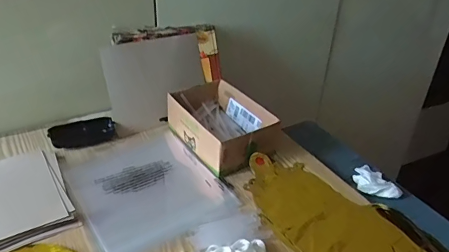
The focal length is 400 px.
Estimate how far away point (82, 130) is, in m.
0.702
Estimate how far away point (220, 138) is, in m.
0.682
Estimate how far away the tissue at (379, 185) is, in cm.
66.9
